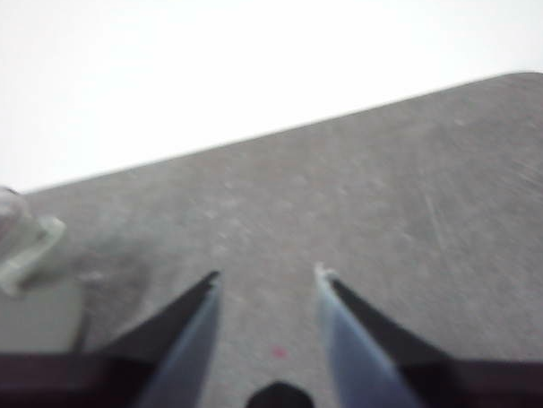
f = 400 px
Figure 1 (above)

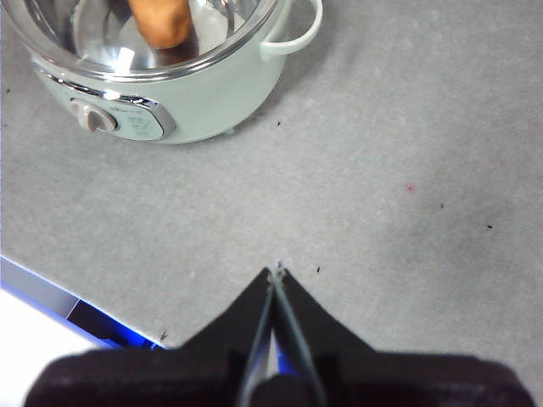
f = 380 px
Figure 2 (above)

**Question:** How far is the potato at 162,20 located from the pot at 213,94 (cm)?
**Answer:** It comes to 8.6 centimetres.

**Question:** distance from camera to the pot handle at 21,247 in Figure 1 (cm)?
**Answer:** Its depth is about 32.4 centimetres.

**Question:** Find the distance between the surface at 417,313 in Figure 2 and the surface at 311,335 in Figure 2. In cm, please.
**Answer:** My estimate is 33.4 centimetres.

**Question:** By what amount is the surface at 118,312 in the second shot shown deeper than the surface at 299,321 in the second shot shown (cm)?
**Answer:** Roughly 28.2 centimetres.

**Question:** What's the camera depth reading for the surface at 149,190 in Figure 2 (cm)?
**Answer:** The surface at 149,190 in Figure 2 sits about 40.4 centimetres away.

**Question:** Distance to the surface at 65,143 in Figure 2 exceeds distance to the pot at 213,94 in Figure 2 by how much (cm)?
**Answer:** About 8.7 centimetres further away.

